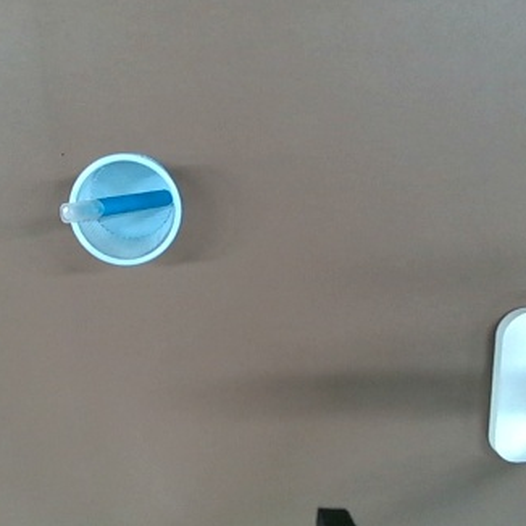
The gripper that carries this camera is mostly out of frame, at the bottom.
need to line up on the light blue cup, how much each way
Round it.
3 cm to the left, 6 cm up
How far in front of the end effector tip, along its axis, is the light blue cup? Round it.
~43 cm
